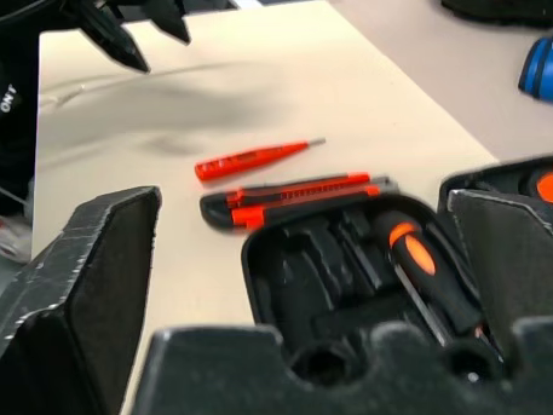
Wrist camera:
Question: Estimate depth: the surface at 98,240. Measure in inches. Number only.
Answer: 2.7

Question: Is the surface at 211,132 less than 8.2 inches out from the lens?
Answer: No

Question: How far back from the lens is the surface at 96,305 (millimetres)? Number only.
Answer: 65

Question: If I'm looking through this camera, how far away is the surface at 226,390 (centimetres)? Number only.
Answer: 4.6

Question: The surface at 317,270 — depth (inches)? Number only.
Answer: 12.3

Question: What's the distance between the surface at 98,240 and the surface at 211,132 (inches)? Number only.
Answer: 14.8

